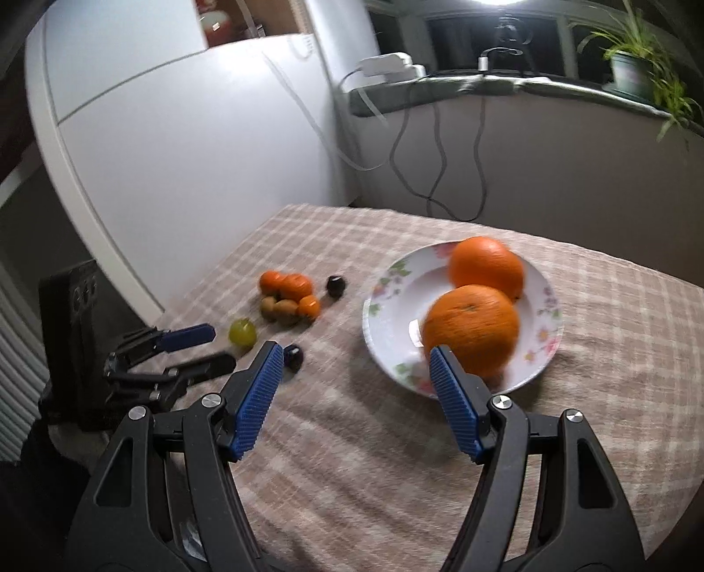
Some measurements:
- Give me the range from the camera to pixel (196,96). I need it in inches.
- 13.8 in.
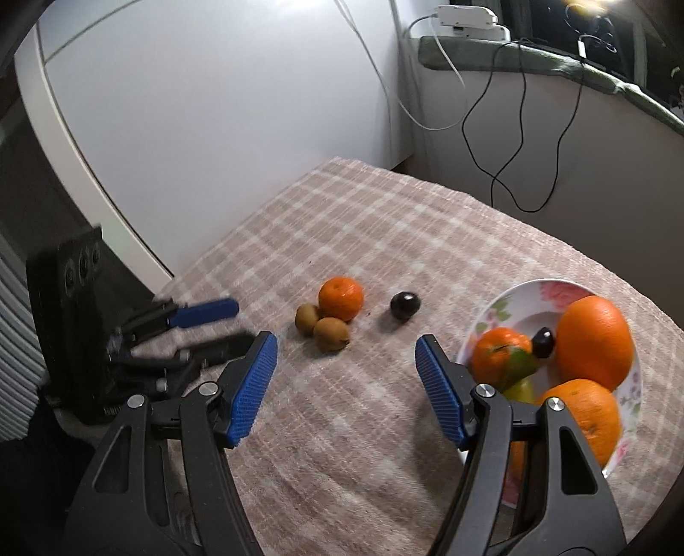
- Give me the range from the camera to pixel (243,242). I need it in inches.
- 13.4 in.
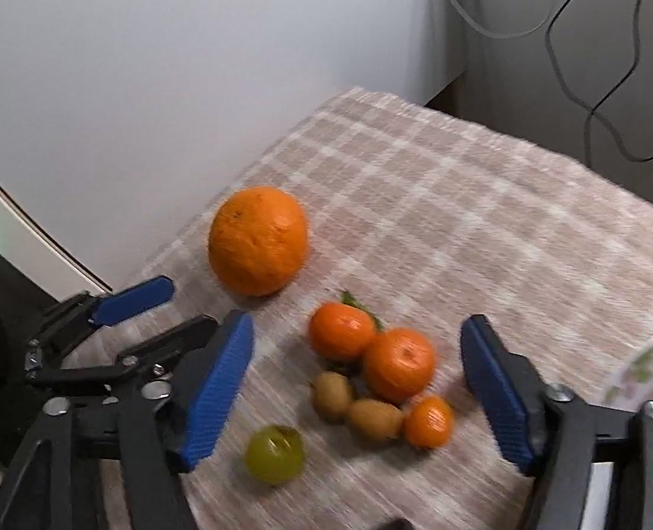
- Give me the range from the camera to pixel (421,477). I need it in inches.
- 6.5 in.
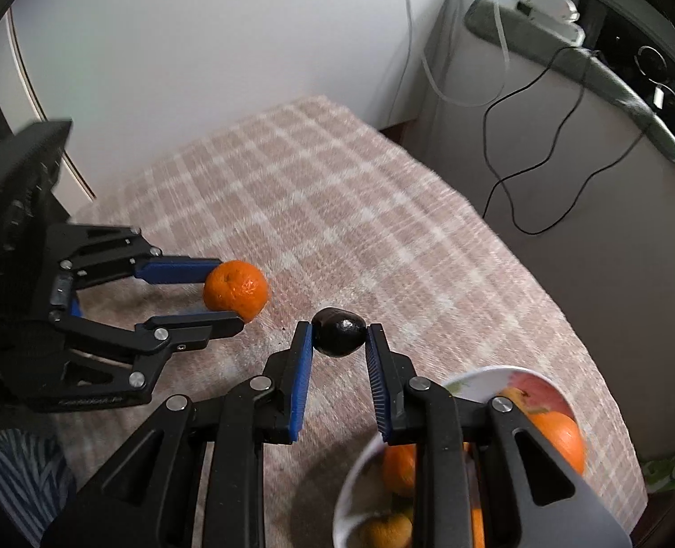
- Give me the range from the camera to pixel (522,147). I need it in inches.
- 14.0 in.
